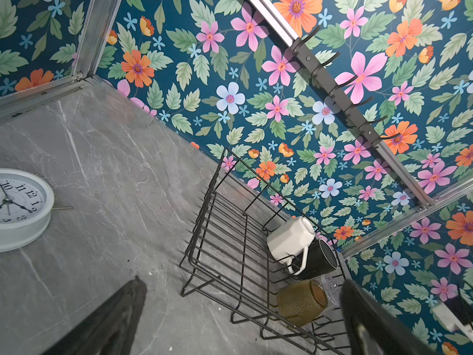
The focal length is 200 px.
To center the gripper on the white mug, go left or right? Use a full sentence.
The white mug is positioned to the gripper's right.
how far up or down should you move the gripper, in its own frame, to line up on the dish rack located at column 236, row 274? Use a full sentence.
The up/down move of the end effector in its own frame that lines it up with the dish rack located at column 236, row 274 is 29.7 cm down.
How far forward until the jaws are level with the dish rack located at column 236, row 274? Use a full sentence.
Measured along the approach axis, the fingertips are short of the dish rack by 25.3 cm.
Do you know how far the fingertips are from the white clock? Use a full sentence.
The separation between the fingertips and the white clock measures 31.3 cm.
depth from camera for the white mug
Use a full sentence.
Along the camera's viewing axis, the white mug is 50.2 cm out.
